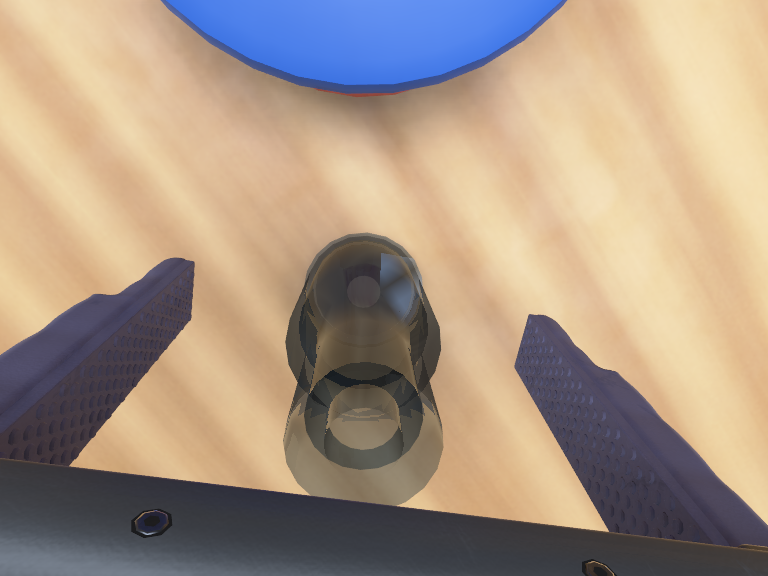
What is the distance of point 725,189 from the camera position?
0.298 m

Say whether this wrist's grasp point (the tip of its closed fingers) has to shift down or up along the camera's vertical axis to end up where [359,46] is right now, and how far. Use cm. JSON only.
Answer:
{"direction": "up", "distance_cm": 8.9}

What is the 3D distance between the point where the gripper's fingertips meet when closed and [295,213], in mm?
107

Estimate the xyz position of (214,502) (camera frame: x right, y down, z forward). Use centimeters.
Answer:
(-2.3, 2.9, 7.1)

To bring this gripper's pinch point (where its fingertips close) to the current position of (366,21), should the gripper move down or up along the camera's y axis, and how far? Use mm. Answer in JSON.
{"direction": "up", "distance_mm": 96}

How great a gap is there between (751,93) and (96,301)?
1.075ft

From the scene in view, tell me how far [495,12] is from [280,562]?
0.556ft

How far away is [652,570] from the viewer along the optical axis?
0.073 metres

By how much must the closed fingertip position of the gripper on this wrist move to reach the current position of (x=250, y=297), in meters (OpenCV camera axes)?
(-0.067, -0.006, 0.096)

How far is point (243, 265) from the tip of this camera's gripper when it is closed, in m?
0.117

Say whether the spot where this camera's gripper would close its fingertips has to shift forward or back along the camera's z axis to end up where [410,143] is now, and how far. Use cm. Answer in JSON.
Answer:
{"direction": "forward", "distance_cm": 7.8}

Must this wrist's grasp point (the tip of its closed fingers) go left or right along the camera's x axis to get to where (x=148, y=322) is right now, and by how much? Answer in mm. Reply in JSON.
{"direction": "left", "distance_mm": 60}

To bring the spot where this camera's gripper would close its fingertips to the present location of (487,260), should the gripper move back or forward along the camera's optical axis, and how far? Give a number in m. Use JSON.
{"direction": "forward", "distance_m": 0.096}

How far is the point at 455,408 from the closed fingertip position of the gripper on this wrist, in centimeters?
14.4

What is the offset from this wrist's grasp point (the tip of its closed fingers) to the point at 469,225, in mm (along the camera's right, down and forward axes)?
(57, -46, 90)

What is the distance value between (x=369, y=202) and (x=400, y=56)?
0.123m

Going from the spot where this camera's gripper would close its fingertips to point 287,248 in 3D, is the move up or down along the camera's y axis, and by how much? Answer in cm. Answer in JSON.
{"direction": "up", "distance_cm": 3.3}

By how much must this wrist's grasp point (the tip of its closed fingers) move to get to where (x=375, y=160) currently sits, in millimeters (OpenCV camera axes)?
(4, -80, 79)

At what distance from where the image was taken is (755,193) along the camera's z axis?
29.9 cm

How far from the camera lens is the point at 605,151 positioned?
0.290 metres
